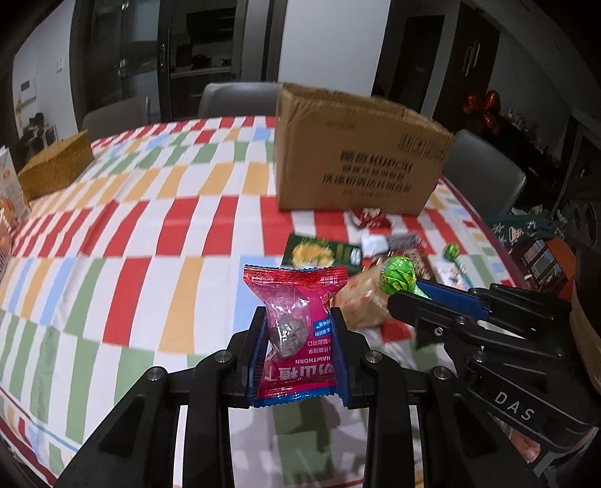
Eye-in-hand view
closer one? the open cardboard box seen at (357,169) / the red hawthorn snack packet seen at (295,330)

red hawthorn snack packet

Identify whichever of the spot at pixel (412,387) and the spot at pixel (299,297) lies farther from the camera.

spot at pixel (299,297)

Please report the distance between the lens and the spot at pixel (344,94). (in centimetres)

30.0

